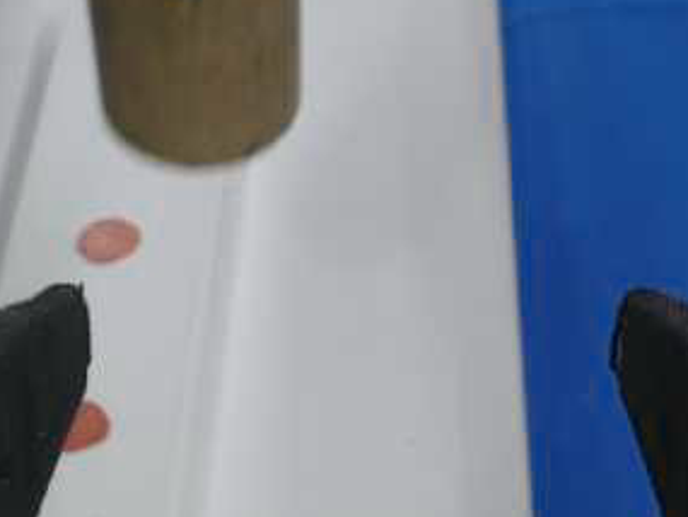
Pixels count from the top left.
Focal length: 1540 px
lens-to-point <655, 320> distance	15 centimeters
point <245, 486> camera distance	39 centimeters
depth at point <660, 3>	52 centimeters
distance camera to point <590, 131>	48 centimeters
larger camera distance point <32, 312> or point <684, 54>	point <684, 54>
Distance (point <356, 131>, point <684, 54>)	11 centimeters
